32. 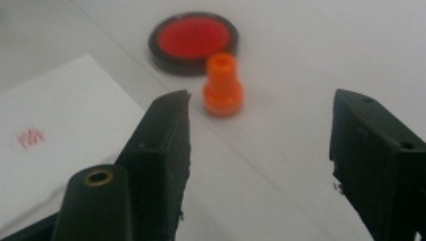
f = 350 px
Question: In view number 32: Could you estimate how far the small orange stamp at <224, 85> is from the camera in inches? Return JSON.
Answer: {"estimate_in": 8.2}

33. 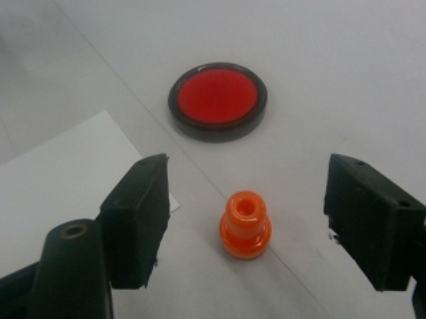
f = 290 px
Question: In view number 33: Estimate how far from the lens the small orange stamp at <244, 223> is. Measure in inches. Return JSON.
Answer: {"estimate_in": 4.9}

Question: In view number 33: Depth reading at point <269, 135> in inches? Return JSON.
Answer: {"estimate_in": 7.6}

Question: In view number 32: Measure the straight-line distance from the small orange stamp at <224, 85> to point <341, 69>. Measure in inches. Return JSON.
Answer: {"estimate_in": 3.8}

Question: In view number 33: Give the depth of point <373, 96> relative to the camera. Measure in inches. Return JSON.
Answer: {"estimate_in": 8.1}

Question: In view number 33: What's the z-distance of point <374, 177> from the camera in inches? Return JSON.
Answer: {"estimate_in": 3.1}

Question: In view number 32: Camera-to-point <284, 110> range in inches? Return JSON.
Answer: {"estimate_in": 8.8}

